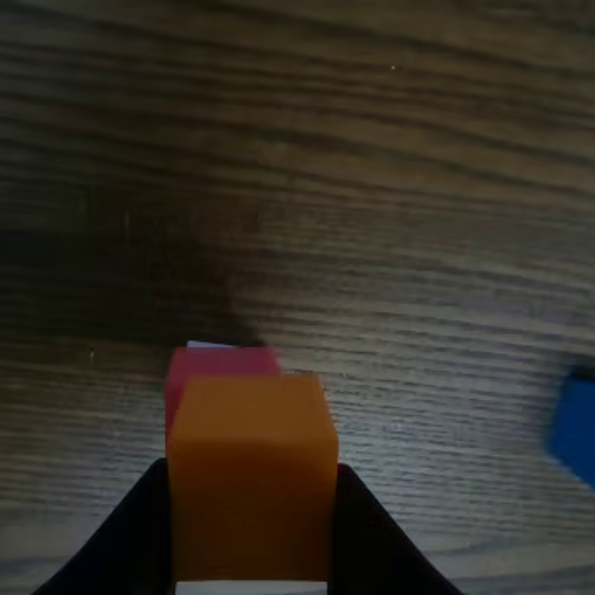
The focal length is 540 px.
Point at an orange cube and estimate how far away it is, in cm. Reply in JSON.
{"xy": [252, 456], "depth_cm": 8.3}
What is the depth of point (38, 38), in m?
0.148
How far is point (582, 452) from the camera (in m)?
0.161
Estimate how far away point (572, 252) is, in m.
0.166
